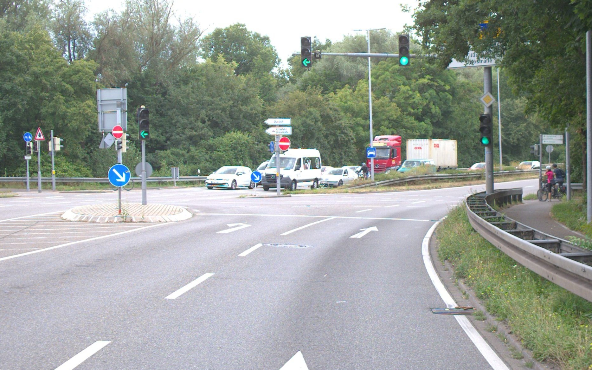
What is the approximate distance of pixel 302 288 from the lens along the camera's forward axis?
551 inches

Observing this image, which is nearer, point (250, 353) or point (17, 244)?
point (250, 353)

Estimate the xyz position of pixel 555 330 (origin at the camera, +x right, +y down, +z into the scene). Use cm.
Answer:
(214, 120, 898)

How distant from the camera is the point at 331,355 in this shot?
28.9ft

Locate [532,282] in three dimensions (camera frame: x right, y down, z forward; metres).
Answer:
(2.63, 1.08, 12.09)

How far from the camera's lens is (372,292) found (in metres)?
13.7

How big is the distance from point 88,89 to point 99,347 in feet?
239

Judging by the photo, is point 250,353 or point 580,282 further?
point 580,282

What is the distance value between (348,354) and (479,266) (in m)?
6.38

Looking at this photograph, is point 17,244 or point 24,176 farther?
point 24,176

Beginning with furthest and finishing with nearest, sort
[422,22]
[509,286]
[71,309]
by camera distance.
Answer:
[422,22] → [509,286] → [71,309]

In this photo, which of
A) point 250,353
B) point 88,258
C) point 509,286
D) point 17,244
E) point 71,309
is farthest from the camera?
point 17,244

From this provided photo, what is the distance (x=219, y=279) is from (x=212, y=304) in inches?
111

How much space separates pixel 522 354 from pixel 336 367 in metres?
1.84

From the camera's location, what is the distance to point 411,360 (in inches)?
345

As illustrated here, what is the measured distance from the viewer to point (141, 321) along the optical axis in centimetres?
1064

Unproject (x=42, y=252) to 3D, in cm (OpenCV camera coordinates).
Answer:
(-438, 115, 1872)

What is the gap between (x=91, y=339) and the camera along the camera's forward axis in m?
9.37

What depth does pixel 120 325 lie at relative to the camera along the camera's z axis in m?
10.2

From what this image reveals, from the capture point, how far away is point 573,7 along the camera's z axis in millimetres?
15952

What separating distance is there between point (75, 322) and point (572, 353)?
4.80 meters

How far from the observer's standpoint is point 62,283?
13.8 meters

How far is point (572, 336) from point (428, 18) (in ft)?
72.9
